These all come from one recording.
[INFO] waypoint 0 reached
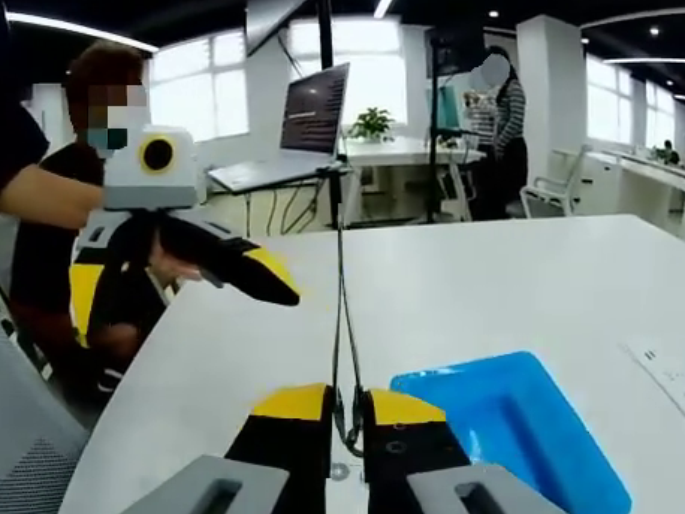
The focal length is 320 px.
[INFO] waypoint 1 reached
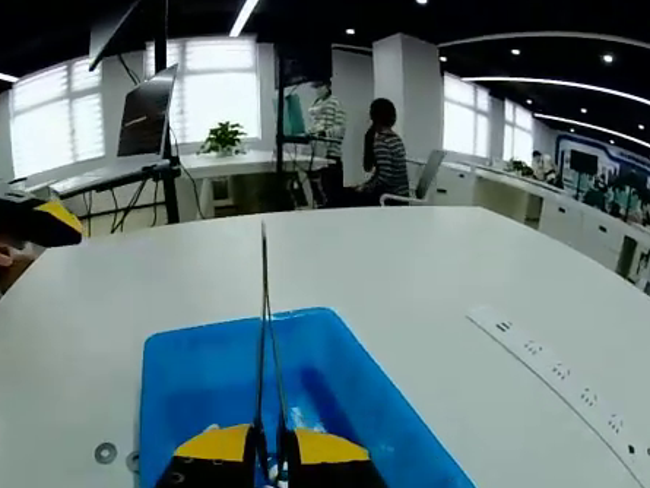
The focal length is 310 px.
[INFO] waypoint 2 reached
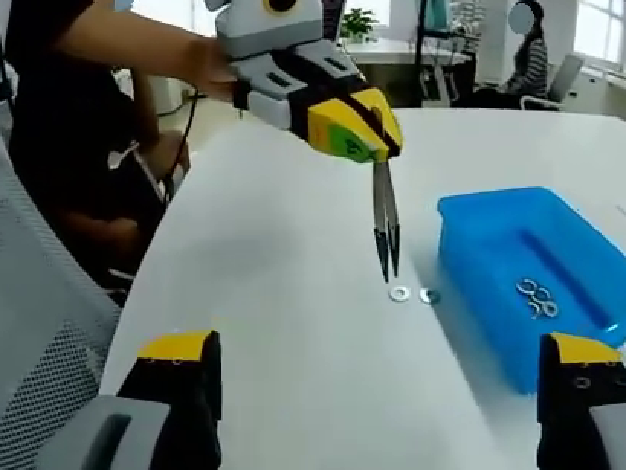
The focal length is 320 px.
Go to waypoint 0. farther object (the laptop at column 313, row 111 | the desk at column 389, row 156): the desk
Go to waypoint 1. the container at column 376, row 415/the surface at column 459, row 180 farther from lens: the surface at column 459, row 180
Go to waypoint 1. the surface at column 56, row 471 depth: 0.09 meters
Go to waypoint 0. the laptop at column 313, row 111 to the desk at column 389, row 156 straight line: 1.31 meters
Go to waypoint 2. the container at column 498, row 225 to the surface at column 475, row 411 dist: 0.18 meters
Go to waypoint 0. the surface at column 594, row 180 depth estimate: 2.23 meters
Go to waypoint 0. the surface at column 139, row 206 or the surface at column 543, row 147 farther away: the surface at column 543, row 147
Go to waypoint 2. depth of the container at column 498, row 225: 0.26 meters
